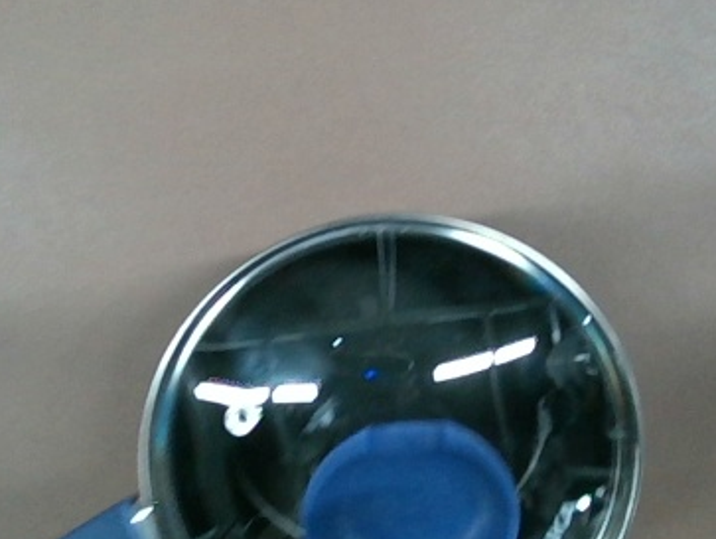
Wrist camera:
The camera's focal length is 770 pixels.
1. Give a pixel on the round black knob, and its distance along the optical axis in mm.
There isn't a round black knob in this view.
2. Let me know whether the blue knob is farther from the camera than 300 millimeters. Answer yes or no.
no
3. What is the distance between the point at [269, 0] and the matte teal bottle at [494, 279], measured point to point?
This photo doesn't show any matte teal bottle.
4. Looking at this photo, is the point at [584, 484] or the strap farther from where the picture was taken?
I can't see the strap here.
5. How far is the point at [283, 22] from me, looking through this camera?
It's about 329 millimeters away.
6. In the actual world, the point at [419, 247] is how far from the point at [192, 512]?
Around 120 millimeters.
